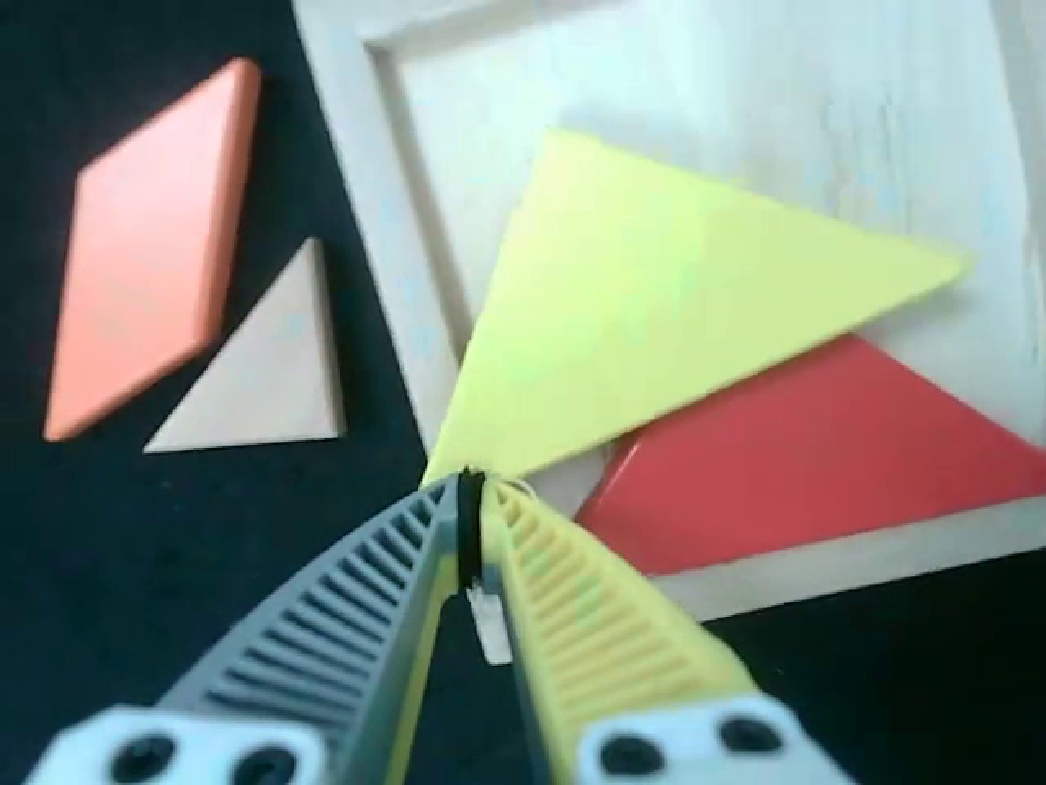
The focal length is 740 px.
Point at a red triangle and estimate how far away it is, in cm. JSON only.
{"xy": [818, 450], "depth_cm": 12.5}
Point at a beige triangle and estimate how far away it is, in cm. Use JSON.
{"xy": [263, 368], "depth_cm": 12.6}
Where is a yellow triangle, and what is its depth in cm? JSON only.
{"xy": [670, 319], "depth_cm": 11.9}
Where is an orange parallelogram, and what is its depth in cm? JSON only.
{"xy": [149, 246], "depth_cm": 12.5}
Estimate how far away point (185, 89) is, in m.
0.13
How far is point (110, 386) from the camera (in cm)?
12.8
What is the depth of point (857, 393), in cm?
12.4
